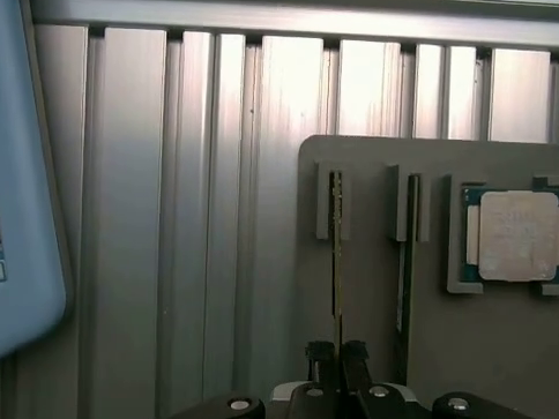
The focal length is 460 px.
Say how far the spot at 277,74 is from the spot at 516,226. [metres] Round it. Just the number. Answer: 0.14
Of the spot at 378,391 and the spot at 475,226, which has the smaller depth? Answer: spot at 378,391
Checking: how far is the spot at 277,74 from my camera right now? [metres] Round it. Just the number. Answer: 0.23
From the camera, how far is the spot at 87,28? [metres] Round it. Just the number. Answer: 0.24
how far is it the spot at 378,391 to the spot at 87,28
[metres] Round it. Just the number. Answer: 0.22
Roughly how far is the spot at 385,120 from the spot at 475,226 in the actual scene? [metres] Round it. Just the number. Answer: 0.07
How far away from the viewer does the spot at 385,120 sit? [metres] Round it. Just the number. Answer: 0.23
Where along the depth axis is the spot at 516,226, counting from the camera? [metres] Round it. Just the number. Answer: 0.21
